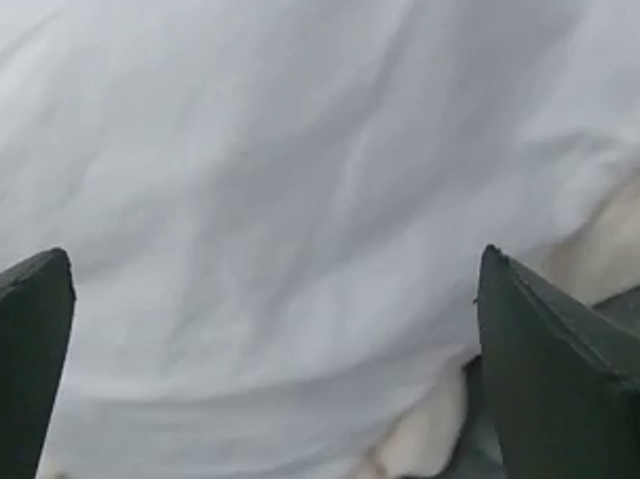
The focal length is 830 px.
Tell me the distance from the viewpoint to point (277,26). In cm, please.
23.0 cm
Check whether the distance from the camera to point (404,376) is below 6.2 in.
no
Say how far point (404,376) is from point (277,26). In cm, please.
12.2 cm
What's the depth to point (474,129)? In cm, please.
25.6 cm
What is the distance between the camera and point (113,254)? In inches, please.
9.7 in
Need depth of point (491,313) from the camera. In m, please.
0.142 m
